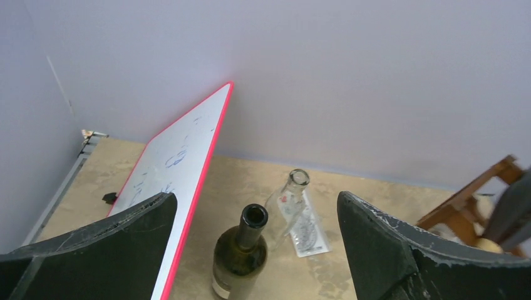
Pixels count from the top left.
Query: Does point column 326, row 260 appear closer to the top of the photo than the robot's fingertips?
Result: no
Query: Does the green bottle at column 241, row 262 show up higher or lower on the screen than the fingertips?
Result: lower
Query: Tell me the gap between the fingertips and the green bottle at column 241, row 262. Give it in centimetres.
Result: 23.4
